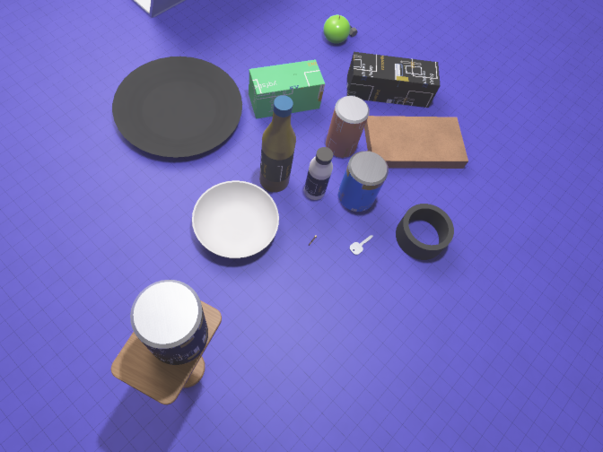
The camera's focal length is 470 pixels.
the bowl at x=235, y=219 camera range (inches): 34.9
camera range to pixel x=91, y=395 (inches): 28.7
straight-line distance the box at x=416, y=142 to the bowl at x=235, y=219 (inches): 16.3
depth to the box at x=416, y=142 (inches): 38.8
